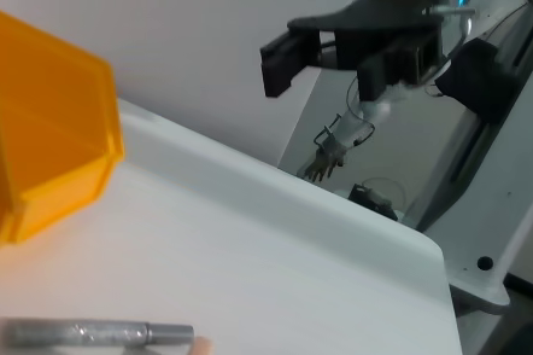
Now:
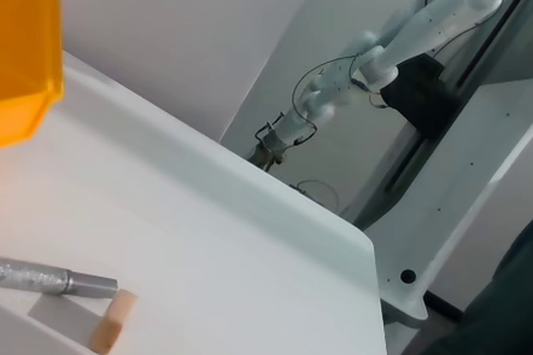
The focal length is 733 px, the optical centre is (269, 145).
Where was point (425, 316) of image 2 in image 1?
[507, 302]
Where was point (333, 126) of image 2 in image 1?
[391, 122]
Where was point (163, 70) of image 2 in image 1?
[215, 103]
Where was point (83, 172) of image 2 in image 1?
[150, 219]
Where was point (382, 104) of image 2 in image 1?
[439, 93]
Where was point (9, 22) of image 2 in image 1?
[66, 93]
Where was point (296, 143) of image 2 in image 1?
[355, 143]
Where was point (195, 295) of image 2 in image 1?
[267, 329]
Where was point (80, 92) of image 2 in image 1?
[139, 138]
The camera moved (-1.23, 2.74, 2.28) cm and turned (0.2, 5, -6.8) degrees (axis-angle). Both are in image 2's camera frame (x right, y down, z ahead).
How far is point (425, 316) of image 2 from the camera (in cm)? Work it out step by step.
Match in image 1: (507, 302)
Lens distortion: small
With the camera's turn undone = (507, 302) rotated by (-0.2, -5, 6.8) degrees = (419, 324)
Disparity in y = 324 - 316 = 8 px, too small to triangulate
Depth by eye ≈ 222.4 cm
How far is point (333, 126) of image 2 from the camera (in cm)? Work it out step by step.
Match in image 1: (391, 122)
Lens distortion: small
With the camera's turn undone = (391, 122) rotated by (-0.2, -5, 6.8) degrees = (328, 135)
Disparity in y = 135 - 126 = 9 px, too small to triangulate
Depth by eye ≈ 258.1 cm
